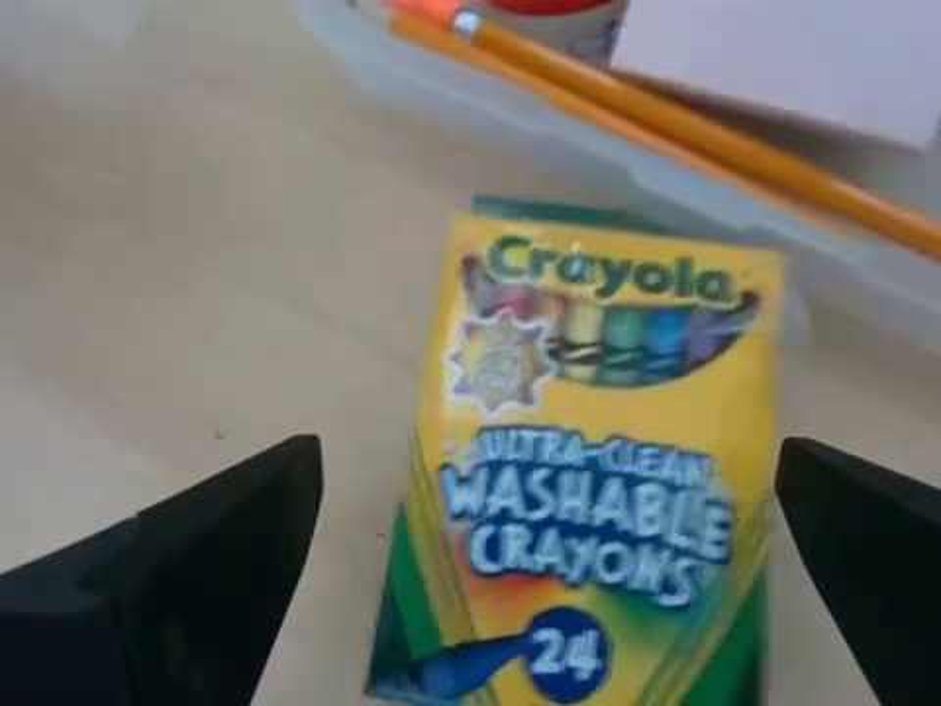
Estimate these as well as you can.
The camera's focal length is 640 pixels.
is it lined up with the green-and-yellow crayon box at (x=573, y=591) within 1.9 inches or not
yes

